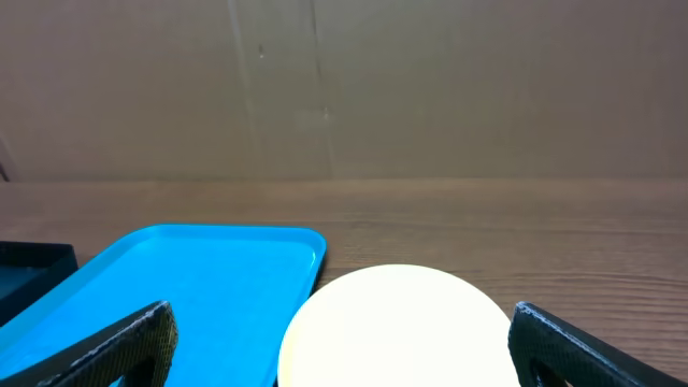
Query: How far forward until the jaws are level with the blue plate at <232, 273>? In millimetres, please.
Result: 268 millimetres
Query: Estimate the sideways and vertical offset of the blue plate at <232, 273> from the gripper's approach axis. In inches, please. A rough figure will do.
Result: left by 5 inches, down by 8 inches
